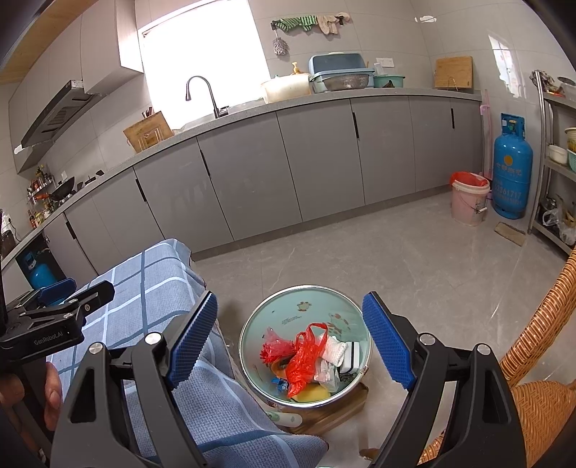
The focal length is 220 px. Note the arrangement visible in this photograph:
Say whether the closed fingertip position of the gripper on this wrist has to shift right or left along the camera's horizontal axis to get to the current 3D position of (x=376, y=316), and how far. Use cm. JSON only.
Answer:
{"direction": "right", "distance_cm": 4.2}

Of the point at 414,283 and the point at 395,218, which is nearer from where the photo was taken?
the point at 414,283

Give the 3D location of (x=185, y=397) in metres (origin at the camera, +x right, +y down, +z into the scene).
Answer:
(-0.109, 0.169, 0.171)

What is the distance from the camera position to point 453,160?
1231mm

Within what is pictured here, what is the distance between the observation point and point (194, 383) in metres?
0.187

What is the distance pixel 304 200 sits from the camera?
1254mm

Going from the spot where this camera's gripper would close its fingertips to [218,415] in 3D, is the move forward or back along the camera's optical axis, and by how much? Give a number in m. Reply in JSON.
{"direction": "forward", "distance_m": 0.027}

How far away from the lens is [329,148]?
1121mm

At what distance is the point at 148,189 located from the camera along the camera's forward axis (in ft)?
3.515

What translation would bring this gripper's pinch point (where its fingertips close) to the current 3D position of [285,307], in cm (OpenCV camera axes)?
(-0.8, 10.4, 29.6)

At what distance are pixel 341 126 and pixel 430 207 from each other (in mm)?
798

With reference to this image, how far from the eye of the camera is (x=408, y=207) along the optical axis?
1325 mm

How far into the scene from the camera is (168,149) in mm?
993

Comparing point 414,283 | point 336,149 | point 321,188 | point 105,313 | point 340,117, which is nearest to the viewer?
point 105,313

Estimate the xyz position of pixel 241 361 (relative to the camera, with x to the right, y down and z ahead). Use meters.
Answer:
(-0.075, 0.199, 0.310)

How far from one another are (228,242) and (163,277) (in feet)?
3.100

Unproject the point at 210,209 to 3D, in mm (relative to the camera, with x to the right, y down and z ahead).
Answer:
(-439, -154, 1197)

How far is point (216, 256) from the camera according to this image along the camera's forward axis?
1370 mm

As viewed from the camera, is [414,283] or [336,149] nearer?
[414,283]

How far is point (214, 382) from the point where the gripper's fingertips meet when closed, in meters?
0.171

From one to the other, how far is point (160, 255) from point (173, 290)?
17.6 cm

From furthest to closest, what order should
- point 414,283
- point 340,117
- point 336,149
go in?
point 336,149 → point 340,117 → point 414,283

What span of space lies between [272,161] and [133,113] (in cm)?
131.9

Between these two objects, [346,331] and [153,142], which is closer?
[346,331]

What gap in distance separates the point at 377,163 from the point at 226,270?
3.542 ft

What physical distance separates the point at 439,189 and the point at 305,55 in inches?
55.73

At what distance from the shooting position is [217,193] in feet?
3.798
